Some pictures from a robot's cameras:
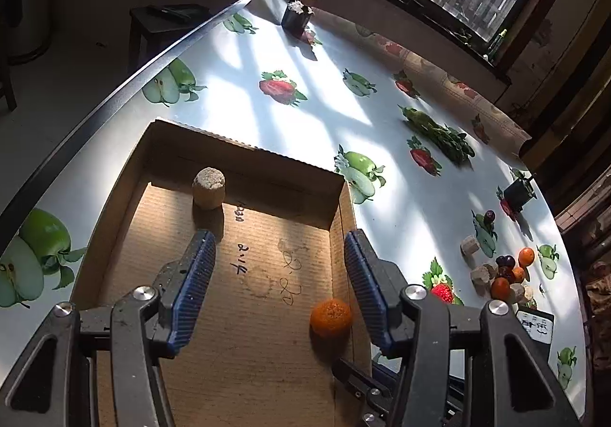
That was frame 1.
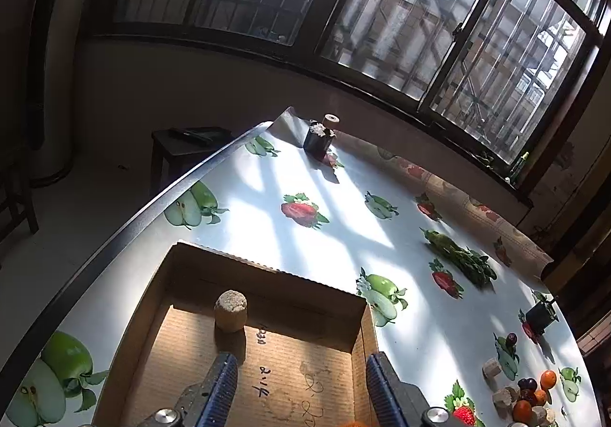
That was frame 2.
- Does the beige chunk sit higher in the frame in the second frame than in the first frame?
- no
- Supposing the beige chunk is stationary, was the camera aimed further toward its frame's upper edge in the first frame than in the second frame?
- no
